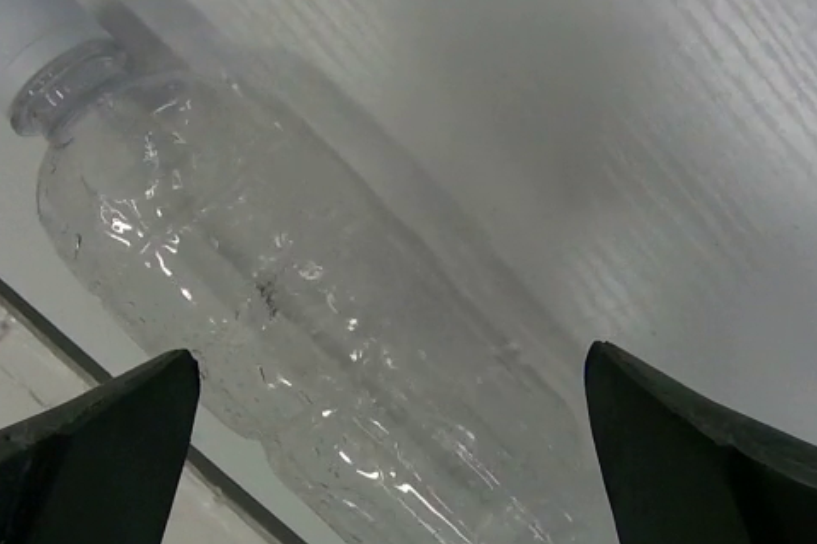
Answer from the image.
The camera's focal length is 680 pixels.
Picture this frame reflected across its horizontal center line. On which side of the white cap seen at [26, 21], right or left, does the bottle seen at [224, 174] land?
right
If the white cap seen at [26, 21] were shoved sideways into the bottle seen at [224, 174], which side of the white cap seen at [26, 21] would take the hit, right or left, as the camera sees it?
right
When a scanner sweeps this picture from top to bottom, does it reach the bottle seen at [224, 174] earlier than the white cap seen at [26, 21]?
no
